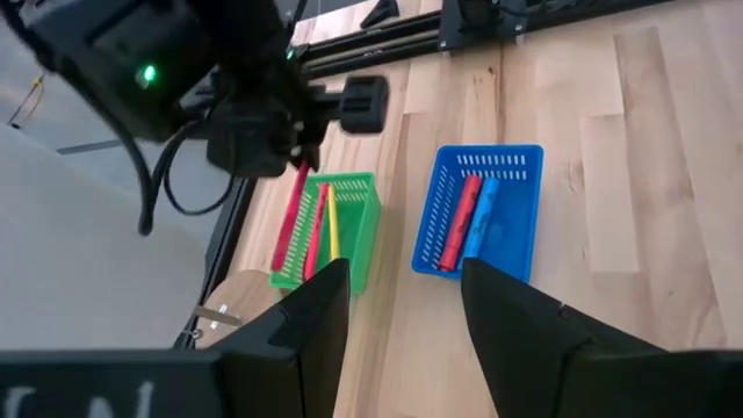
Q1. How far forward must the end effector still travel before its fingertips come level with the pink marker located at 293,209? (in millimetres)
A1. 370 millimetres from the fingertips.

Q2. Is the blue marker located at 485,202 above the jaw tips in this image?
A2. Yes.

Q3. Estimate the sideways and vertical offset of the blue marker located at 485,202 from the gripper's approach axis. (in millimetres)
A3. The sideways and vertical offset from the gripper's axis to the blue marker located at 485,202 is 115 millimetres to the right and 79 millimetres down.

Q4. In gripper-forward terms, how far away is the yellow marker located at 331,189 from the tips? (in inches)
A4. 15.0 inches ahead.

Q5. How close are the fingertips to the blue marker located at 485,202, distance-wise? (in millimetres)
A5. 339 millimetres from the fingertips.

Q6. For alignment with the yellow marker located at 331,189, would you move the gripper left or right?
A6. My answer: left.

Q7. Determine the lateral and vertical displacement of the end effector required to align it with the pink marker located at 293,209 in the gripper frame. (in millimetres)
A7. To center the pink marker located at 293,209 on the tool axis, the gripper moves 119 millimetres to the left and 109 millimetres down.

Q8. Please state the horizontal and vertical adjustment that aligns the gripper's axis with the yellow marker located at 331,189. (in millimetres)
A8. Move the gripper 69 millimetres to the left and 86 millimetres down.

